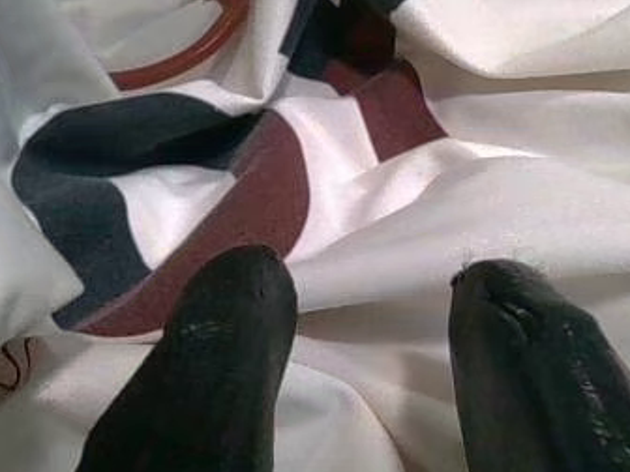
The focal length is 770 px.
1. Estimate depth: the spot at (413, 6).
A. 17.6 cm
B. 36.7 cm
A
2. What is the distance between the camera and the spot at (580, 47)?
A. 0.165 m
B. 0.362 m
A
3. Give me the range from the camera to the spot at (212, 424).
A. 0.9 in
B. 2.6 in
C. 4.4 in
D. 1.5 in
B
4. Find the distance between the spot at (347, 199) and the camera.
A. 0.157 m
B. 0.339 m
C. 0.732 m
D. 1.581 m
A
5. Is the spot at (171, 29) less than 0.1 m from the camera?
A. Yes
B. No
B
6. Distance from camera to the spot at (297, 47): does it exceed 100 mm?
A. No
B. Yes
B
